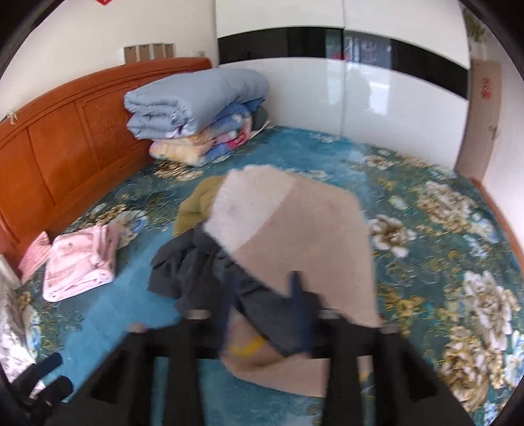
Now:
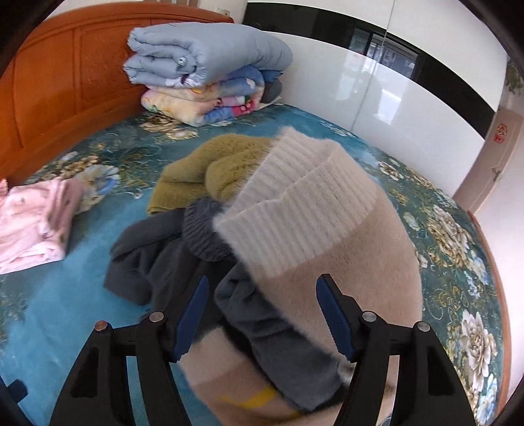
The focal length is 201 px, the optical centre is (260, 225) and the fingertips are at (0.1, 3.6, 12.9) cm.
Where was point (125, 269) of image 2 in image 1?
[161, 274]
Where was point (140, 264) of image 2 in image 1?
[172, 269]
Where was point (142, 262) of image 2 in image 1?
[173, 268]
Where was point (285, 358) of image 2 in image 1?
[266, 305]
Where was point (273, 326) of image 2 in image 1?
[253, 283]
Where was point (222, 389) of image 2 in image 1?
[228, 340]
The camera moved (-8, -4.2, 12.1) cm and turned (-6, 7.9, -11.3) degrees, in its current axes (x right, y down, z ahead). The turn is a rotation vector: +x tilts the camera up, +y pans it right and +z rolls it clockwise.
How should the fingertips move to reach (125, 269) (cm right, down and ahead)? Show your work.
Match in image 1: (161, 274)
Lens distortion: too large to triangulate
Depth by eye ≈ 22.2 cm
Right of the camera ≈ -18.2 cm
Down from the camera ≈ 5.9 cm
From the fingertips = (right, down, depth) - fingertips = (-18.2, 5.9, 22.2) - (0.1, 3.6, 12.9) = (-18.3, 2.3, 9.3) cm
Between the fingers? no
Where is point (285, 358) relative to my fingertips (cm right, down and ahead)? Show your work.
Match in image 1: (266, 305)
Lens distortion: too large to triangulate
Depth by eye ≈ 15.2 cm
Right of the camera ≈ 2.2 cm
Down from the camera ≈ 12.1 cm
From the fingertips = (right, down, depth) - fingertips = (2.2, 12.1, 15.2) - (0.1, 3.6, 12.9) = (2.1, 8.5, 2.3) cm
Between the fingers? no
